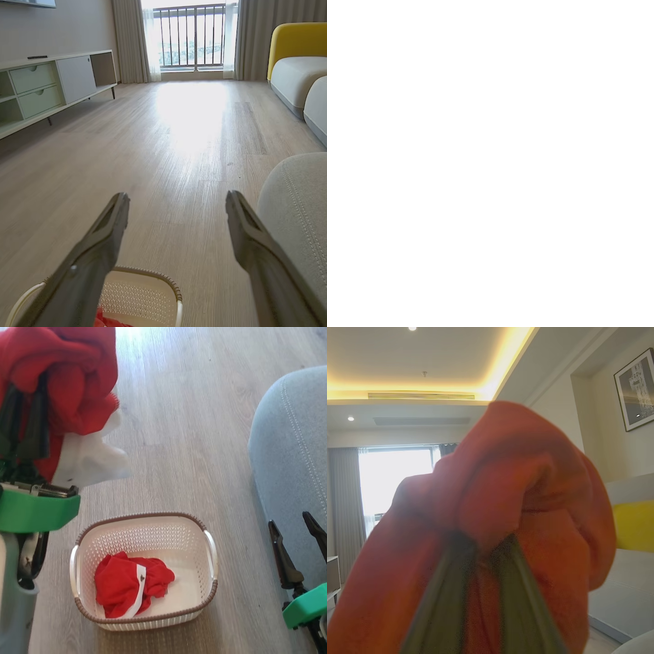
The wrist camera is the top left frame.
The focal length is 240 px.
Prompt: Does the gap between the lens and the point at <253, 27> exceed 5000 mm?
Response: no

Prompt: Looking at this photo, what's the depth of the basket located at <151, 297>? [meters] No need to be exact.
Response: 0.49

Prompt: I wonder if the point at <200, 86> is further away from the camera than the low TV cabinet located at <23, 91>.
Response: yes

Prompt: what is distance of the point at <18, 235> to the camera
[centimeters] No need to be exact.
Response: 86

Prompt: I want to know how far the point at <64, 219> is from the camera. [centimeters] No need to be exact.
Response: 92

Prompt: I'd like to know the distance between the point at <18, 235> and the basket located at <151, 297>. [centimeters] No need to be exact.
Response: 61

